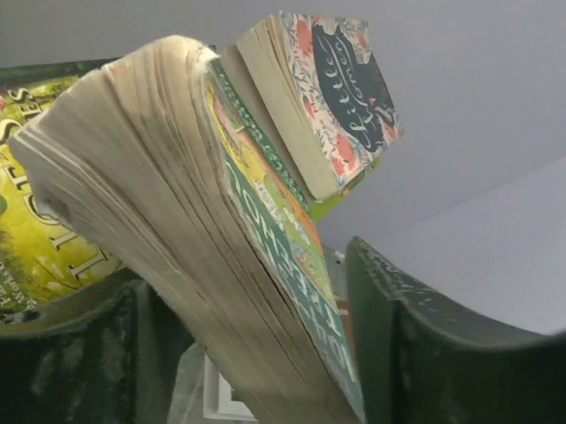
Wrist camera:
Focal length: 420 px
Distance from the fingertips to the book near (299, 62): 18.4 centimetres.
